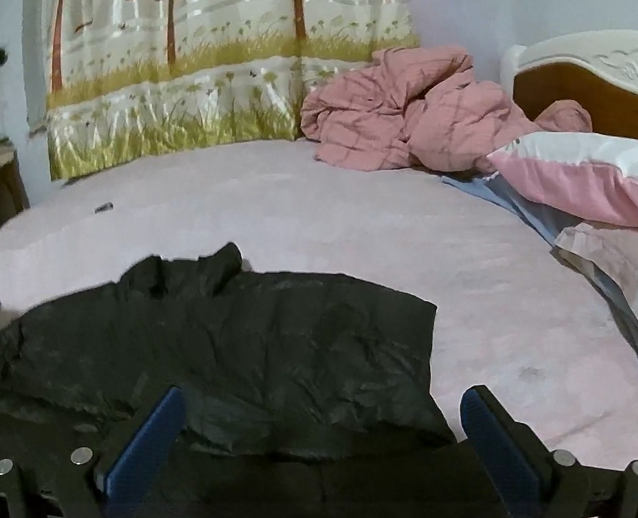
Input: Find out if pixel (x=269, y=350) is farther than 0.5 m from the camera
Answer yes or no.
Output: no
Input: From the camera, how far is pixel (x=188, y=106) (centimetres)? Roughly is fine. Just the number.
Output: 114
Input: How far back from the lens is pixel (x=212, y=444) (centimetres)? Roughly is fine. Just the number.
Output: 20
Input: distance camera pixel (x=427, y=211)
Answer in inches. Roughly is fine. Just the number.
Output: 23
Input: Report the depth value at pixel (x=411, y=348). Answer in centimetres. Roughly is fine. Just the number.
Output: 28
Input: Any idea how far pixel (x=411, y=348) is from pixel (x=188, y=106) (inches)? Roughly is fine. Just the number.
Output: 50
